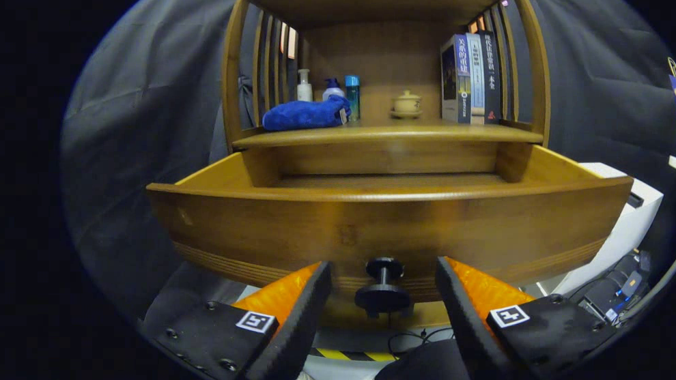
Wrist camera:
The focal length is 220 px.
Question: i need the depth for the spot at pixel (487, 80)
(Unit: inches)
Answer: Roughly 14.4 inches from the viewpoint.

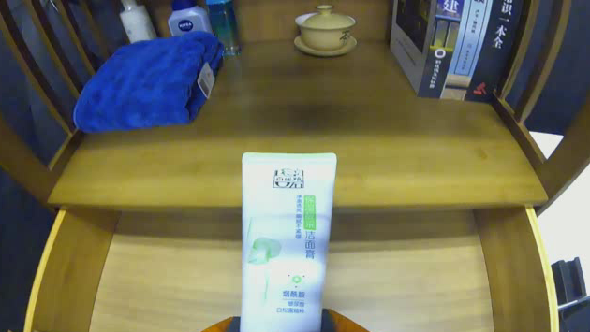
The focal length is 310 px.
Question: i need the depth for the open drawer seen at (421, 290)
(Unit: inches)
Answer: Roughly 12.7 inches from the viewpoint.

